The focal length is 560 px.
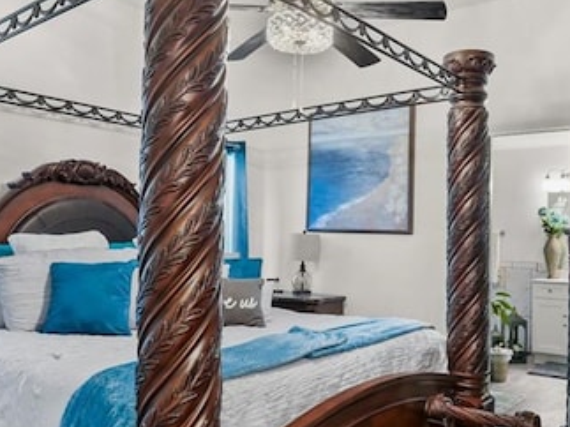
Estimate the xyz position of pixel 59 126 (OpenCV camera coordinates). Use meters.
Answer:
(-1.55, -0.59, 4.21)

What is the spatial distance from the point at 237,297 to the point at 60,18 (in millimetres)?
2428

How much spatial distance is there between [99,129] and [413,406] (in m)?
3.18

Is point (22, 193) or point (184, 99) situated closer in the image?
point (184, 99)

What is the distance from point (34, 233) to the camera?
3.71 m

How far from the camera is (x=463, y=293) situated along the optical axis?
8.15 ft

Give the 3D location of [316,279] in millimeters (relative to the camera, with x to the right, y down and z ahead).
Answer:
(311, 630, 5240)

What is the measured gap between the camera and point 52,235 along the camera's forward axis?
3667 millimetres

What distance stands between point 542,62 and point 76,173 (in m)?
3.40

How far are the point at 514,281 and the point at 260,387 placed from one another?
500 centimetres

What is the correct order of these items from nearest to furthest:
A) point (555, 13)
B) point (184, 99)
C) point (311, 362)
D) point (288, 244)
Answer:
point (184, 99) < point (311, 362) < point (555, 13) < point (288, 244)

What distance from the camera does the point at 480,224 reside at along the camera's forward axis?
2.47m

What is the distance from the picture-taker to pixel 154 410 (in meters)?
1.37

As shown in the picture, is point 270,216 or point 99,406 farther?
point 270,216

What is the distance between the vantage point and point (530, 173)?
20.0ft

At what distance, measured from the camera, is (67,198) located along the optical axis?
3.93 meters

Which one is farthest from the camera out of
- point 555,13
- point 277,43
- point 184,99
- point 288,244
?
point 288,244

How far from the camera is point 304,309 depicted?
15.5ft

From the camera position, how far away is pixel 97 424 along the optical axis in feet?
5.42

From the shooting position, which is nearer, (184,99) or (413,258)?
(184,99)

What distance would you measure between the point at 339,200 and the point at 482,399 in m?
2.84

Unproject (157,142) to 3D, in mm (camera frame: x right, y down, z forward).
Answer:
(-302, -167, 1438)

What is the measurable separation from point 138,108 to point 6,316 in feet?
7.07
